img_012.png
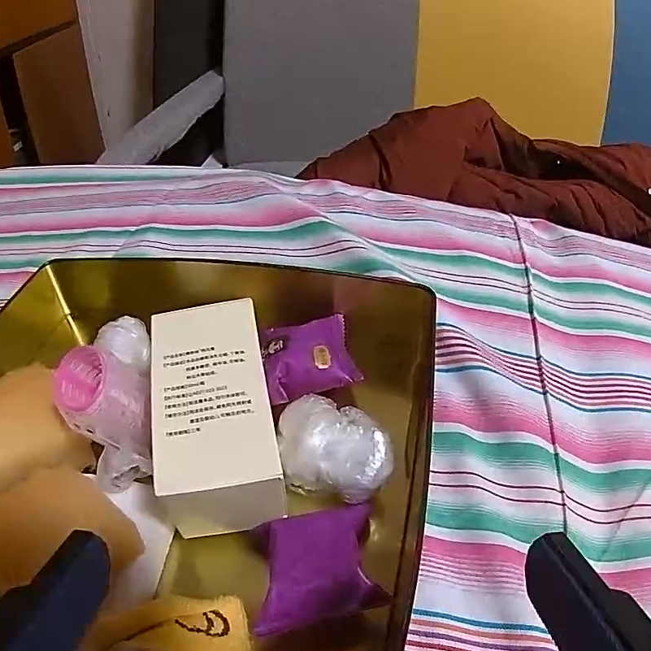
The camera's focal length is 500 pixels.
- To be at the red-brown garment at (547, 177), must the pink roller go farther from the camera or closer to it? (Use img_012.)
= farther
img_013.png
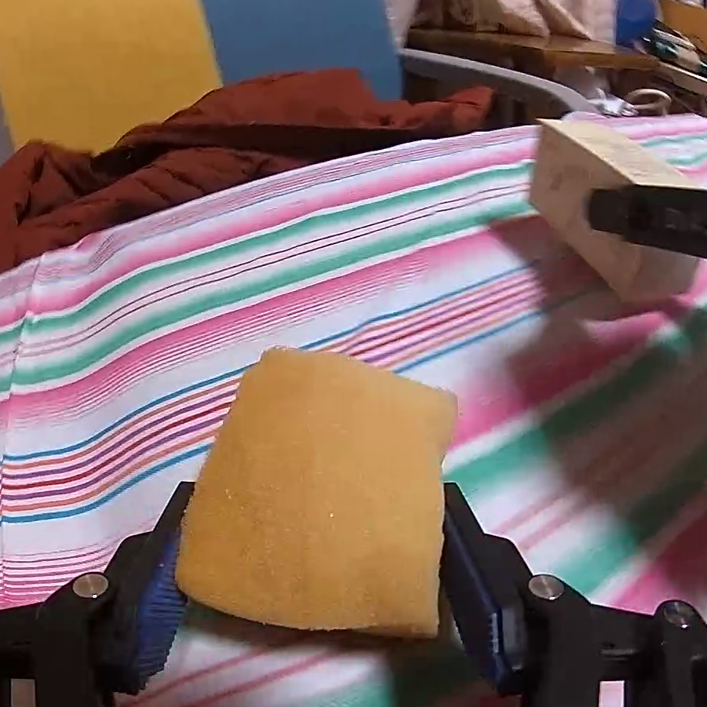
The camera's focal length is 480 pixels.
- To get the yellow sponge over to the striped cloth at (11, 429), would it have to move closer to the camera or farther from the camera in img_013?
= farther
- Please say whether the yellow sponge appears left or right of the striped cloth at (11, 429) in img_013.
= right
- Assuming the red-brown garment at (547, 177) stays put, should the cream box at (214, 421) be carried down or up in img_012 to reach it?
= up
